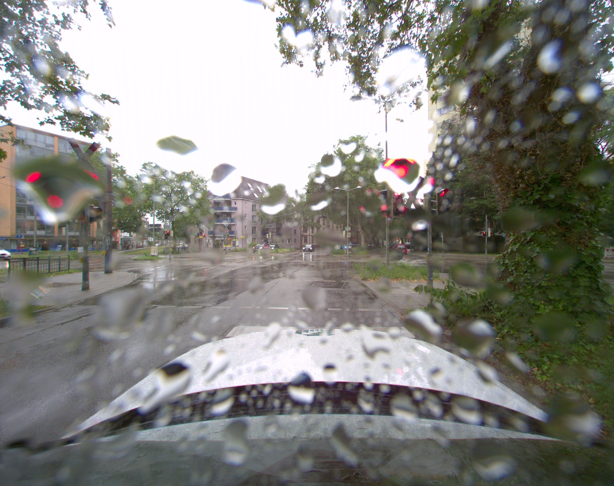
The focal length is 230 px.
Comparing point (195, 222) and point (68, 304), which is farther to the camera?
point (195, 222)

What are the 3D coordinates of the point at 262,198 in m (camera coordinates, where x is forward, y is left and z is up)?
(54.37, 11.57, 9.93)

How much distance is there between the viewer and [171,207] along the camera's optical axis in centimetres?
3593

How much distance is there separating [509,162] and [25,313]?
9.38 m

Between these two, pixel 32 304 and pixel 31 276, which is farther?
pixel 31 276

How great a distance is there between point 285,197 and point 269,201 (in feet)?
13.5

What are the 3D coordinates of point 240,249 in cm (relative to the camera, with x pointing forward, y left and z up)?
(4602, 1418, -147)

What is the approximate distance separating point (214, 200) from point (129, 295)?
50.4 meters

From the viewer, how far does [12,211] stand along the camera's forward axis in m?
41.2

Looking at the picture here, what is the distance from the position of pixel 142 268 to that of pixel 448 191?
1721cm

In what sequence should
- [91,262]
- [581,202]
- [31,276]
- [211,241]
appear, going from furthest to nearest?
[211,241] > [581,202] > [31,276] > [91,262]

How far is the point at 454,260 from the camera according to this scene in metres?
6.69

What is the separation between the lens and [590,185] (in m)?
24.0

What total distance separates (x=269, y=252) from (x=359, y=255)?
12.9 metres

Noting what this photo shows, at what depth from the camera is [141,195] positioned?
101 ft

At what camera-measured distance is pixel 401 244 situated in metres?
7.19

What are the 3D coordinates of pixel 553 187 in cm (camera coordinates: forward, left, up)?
(2595, -2740, 607)

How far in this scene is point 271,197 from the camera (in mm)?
55258

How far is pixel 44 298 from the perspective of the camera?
6.65 m

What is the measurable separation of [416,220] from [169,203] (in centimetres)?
3656

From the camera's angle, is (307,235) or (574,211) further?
(307,235)

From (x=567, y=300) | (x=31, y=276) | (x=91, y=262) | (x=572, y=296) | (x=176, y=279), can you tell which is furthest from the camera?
(x=31, y=276)

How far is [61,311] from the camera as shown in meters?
5.37
